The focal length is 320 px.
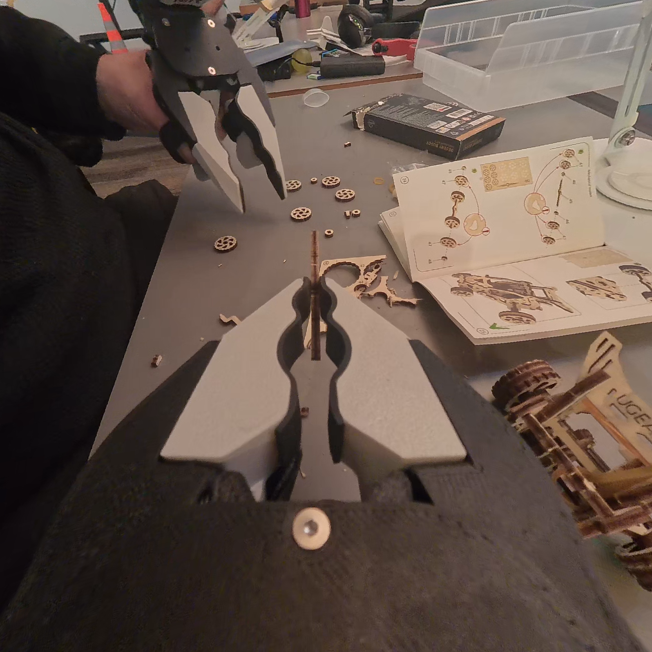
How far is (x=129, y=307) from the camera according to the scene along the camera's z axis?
0.253 meters

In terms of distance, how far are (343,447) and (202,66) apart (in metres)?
0.317

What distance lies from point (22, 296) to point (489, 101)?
0.584m

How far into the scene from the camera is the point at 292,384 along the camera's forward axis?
8.1 cm

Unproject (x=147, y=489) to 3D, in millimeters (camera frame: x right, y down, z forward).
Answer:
(-33, 30, 58)

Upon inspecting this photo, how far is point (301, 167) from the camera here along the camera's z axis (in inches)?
15.59

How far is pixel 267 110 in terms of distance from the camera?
28.9cm

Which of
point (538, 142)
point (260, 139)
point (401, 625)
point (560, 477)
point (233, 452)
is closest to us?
point (401, 625)

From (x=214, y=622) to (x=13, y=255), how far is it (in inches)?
8.84

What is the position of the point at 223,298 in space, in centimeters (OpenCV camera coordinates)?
(-8.5, -2.4, 25.7)

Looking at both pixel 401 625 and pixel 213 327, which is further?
pixel 213 327

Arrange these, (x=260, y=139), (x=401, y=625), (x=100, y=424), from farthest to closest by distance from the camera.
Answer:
(x=260, y=139) → (x=100, y=424) → (x=401, y=625)

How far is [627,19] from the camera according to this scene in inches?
16.09

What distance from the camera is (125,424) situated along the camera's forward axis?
0.069 meters

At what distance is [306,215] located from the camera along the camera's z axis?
12.61 inches

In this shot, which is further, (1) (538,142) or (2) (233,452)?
(1) (538,142)

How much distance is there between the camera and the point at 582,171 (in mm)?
258

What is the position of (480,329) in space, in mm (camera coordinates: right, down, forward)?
(90, 1, 189)

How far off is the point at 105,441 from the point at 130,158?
2.739 metres

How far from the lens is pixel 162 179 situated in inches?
73.84

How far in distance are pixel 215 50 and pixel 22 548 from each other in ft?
1.206

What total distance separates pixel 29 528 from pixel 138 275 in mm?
195

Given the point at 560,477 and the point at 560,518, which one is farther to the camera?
the point at 560,477
